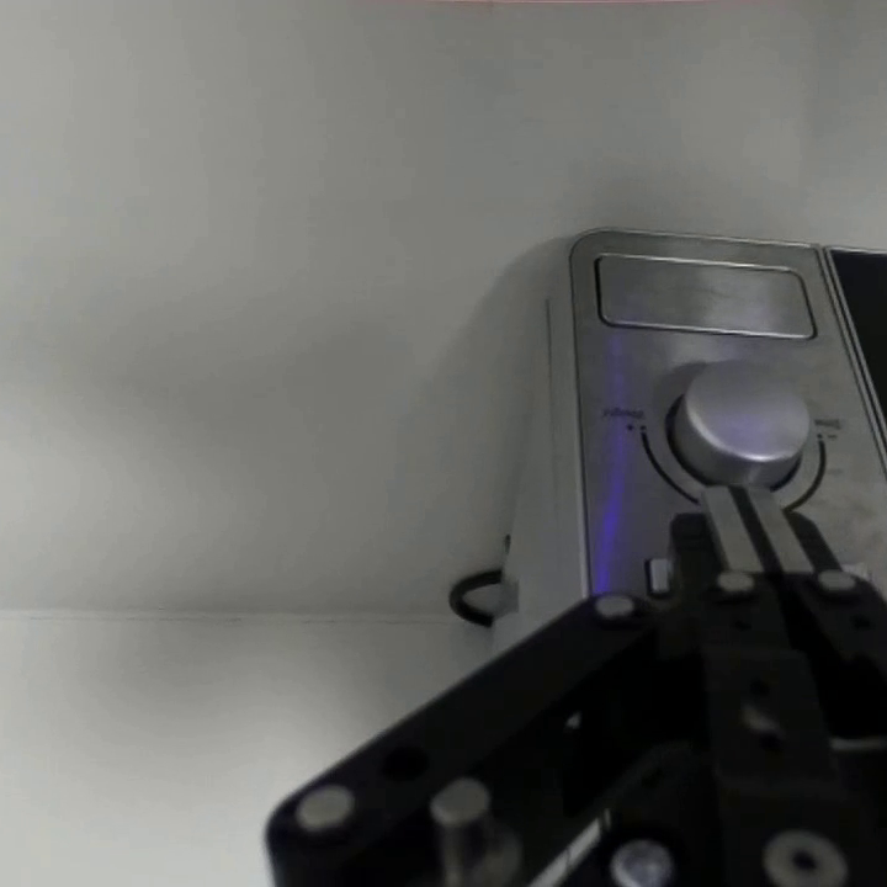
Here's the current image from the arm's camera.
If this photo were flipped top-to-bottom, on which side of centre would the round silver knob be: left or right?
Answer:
Right
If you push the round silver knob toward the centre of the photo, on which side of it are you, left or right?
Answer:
Right
